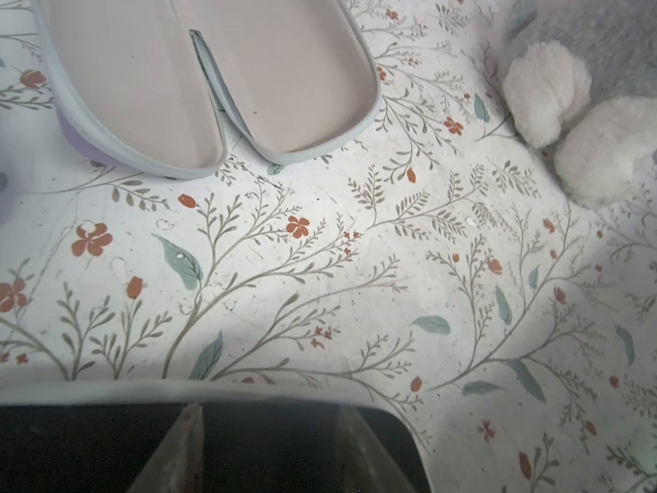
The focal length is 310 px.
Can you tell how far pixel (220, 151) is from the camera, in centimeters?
Estimated at 16.1 cm.

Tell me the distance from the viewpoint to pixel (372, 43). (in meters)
It's about 0.269 m away.

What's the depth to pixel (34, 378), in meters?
It's roughly 0.100 m from the lens.

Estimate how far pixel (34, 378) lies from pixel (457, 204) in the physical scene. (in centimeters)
That's roughly 26.1 cm.

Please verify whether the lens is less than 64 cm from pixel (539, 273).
yes

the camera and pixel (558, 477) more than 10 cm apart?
yes

